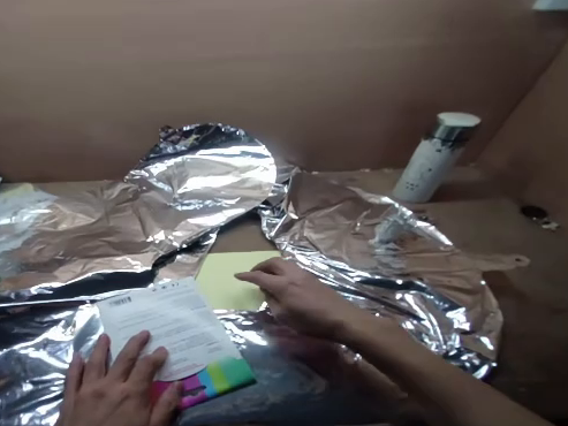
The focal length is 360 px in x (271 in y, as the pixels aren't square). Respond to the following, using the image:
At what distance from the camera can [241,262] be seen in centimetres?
53.2

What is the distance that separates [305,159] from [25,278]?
59.2 cm

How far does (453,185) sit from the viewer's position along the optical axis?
78.2cm

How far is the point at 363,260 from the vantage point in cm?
57.3

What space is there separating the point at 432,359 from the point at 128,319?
32.7 centimetres

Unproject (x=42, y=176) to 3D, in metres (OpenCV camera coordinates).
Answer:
(-0.469, -0.097, 0.637)

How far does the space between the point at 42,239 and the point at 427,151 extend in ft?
2.139

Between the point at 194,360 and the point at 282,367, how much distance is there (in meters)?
0.101

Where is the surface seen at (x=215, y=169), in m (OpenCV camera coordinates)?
(-0.132, -0.108, 0.685)

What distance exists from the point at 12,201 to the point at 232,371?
0.522 m

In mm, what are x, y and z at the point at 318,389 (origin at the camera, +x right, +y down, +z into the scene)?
(35, 244, 371)

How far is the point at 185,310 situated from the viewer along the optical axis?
0.432 metres

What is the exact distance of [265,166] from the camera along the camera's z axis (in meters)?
0.660

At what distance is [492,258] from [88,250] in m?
0.606

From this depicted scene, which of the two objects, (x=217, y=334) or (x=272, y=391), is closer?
(x=272, y=391)

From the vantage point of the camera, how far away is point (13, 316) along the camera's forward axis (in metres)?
0.375

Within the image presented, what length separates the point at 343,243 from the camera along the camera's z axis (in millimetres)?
604

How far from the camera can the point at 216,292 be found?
1.561 feet

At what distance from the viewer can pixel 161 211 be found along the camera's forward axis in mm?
594
